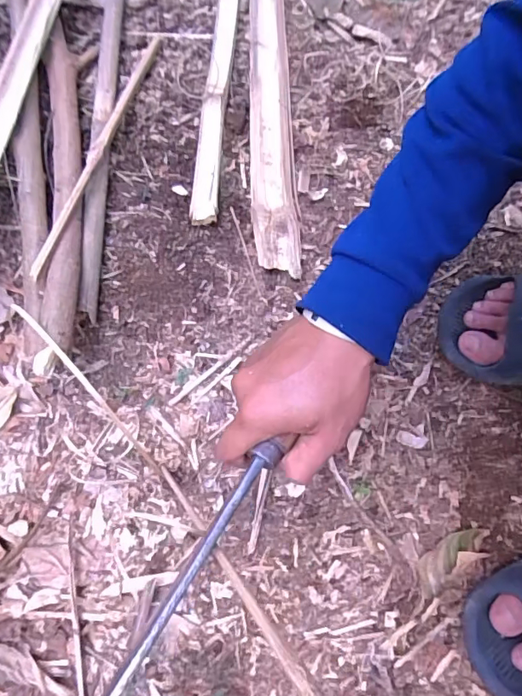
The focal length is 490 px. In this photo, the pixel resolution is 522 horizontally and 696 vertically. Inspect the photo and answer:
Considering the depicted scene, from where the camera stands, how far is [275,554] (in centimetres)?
47.7

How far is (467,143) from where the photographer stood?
11.06 inches

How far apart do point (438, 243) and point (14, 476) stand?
1.480 feet

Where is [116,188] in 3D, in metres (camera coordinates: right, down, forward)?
(-0.162, -0.181, 0.556)

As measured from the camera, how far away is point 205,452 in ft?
1.623

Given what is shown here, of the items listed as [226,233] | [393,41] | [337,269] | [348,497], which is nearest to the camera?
[337,269]

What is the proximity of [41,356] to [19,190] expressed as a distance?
7.93 inches

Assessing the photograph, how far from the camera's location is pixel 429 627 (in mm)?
456

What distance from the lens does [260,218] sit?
525 mm

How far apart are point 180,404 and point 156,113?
0.342 m

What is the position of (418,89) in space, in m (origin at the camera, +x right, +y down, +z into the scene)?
(0.195, -0.320, 0.585)

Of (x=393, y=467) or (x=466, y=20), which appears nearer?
(x=393, y=467)

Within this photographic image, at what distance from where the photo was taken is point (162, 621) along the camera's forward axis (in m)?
0.275

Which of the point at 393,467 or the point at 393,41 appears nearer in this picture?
the point at 393,467

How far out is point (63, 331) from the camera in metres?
0.447

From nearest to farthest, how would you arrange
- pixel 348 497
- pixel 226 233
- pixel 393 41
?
pixel 348 497 → pixel 226 233 → pixel 393 41

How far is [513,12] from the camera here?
0.260 metres

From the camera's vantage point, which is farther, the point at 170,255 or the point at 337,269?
the point at 170,255

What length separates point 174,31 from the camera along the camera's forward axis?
612 mm

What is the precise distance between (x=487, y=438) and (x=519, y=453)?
0.119ft

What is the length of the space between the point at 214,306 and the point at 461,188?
0.296m

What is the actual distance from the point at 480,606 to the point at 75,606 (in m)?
0.364

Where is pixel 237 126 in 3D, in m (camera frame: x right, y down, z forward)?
(-0.027, -0.261, 0.569)
